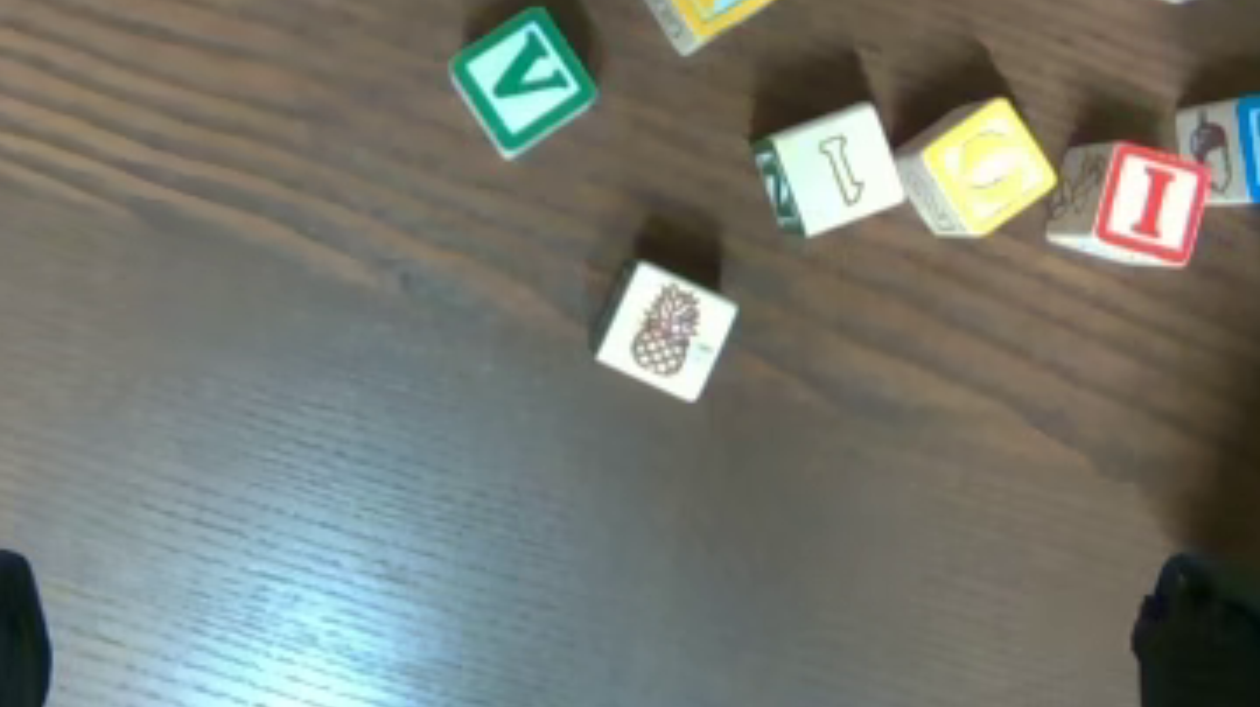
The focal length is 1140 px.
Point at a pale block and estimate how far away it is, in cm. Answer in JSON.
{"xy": [663, 327], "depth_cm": 31.0}
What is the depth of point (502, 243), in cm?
33.7
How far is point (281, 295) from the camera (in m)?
0.33
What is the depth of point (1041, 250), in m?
0.35
